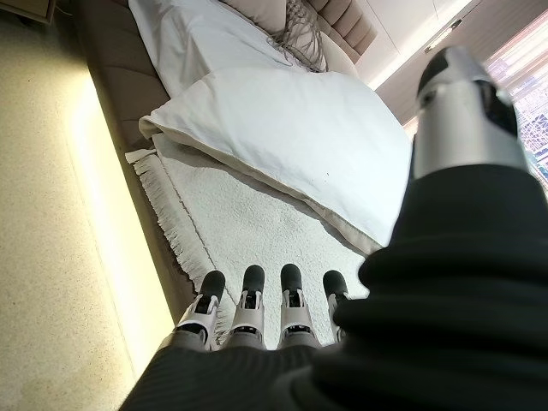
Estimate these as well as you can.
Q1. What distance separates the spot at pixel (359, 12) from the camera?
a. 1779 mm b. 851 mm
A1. a

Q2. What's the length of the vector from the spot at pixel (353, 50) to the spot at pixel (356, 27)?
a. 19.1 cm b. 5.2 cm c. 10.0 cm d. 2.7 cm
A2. a

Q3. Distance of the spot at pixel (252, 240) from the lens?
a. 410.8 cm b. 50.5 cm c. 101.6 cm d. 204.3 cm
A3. b

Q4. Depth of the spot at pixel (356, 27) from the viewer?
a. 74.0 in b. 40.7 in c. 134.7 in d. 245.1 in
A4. a

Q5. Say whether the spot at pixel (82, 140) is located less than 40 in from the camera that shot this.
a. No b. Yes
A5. b

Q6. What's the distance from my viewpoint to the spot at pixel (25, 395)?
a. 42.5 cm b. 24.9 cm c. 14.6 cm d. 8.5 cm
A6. a

